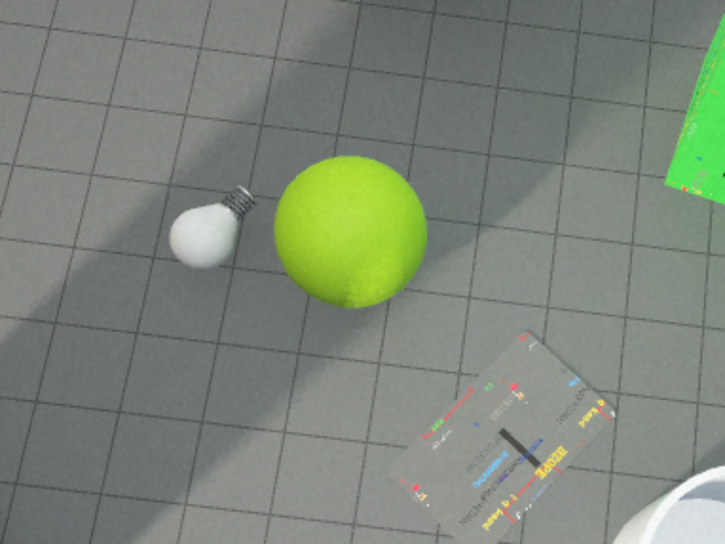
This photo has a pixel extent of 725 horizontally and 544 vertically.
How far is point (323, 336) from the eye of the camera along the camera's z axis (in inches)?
17.25

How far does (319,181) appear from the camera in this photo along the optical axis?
39.8 cm

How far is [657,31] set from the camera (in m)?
0.474

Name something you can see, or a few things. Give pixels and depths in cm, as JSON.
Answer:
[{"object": "card", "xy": [501, 444], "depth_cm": 41.4}]

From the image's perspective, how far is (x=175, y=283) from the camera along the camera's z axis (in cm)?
45.2

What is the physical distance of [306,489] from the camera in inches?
16.39

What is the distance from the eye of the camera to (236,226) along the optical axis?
17.46 inches

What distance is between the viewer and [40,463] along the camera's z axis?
16.96 inches
